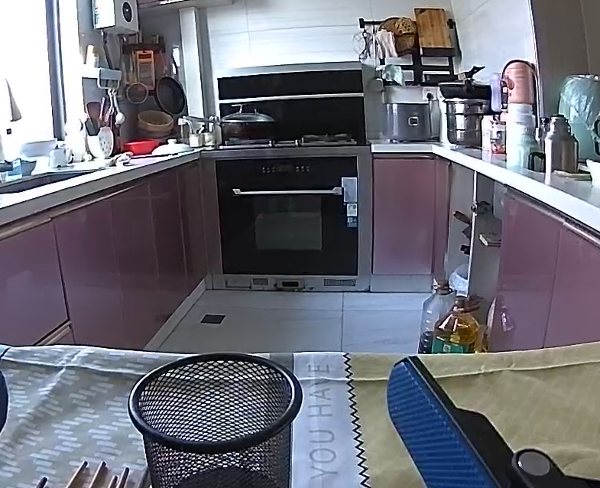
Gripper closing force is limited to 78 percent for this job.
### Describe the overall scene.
This is a U-shaped kitchen with glossy pinkish-purple cabinets, light countertops and a black built-in oven at the back. Cookware, bottles and utensils crowd the counters and walls. In the foreground, a patterned cloth covers a surface holding a black mesh container and some thin sticks, with a blue and black gripper part at the right.

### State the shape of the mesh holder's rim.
Round, like a ring

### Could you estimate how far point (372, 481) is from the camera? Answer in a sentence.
Seen from the camera, point (372, 481) lies at a depth of 0.9 ft.

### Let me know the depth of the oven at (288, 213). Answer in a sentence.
The depth of the oven at (288, 213) is 8.3 ft.

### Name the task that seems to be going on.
Possibly putting the thin sticks into the mesh container

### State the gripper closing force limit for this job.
78 percent

